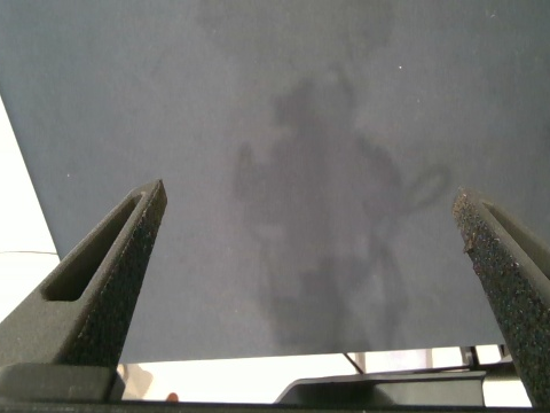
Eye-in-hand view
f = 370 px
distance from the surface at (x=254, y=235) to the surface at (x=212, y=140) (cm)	9.0
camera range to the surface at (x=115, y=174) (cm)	32.2
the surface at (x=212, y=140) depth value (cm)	30.5
